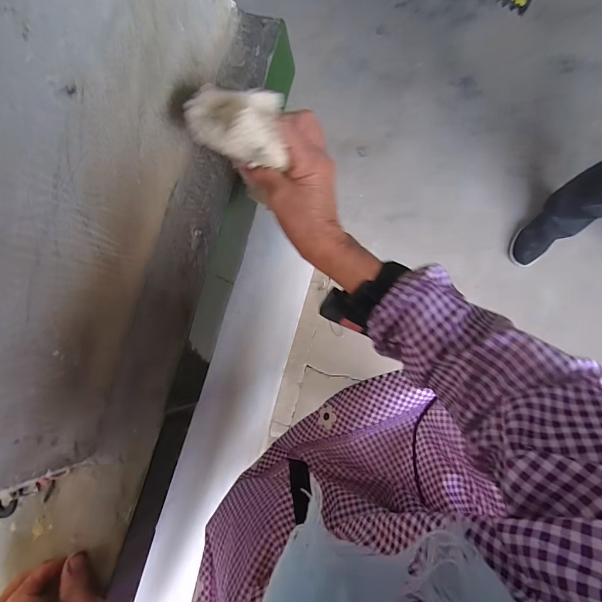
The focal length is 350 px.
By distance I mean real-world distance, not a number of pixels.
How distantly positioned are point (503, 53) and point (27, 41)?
5.377 ft

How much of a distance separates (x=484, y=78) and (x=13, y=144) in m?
1.605

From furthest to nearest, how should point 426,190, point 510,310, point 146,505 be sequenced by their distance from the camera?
point 426,190
point 510,310
point 146,505

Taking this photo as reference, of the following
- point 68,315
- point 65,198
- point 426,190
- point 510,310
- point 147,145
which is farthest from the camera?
point 426,190

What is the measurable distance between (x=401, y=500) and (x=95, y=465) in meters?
0.388

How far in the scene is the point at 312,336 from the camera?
4.260ft

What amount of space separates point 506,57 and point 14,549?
1840 millimetres

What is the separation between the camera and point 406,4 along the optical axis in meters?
1.461

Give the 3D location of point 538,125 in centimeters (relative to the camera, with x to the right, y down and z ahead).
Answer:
(87.7, -64.8, 129.8)

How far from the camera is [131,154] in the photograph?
306mm

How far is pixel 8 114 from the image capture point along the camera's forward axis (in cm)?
20.7

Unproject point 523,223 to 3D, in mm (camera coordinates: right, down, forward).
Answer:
(811, -283, 1284)

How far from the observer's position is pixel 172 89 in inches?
13.11

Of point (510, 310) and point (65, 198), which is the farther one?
point (510, 310)

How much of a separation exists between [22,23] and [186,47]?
16.7 cm

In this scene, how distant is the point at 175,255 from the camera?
14.74 inches

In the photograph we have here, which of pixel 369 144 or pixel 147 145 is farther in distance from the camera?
pixel 369 144

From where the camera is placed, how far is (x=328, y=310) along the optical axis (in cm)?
38.6

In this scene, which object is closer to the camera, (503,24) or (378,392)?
(378,392)

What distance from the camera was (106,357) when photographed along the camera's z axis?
335 mm

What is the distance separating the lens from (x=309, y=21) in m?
1.493

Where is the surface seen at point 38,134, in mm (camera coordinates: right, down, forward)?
(-170, -108, 227)

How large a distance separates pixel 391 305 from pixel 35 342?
11.19 inches
